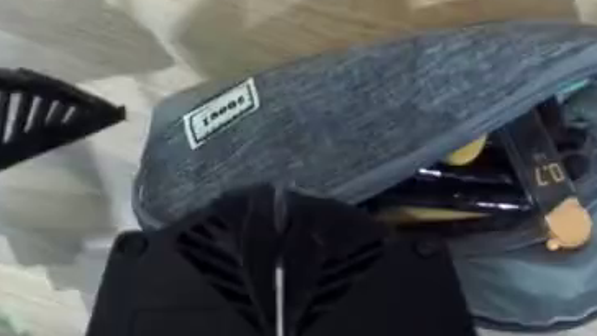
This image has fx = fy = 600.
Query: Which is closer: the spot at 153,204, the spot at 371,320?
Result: spot at 371,320
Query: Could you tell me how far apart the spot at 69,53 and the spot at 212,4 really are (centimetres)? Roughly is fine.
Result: 8
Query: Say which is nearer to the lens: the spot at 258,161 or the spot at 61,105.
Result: spot at 61,105
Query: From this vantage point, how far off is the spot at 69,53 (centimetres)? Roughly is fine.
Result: 30
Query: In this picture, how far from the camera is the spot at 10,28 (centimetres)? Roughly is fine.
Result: 29
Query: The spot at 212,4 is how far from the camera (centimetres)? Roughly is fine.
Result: 28
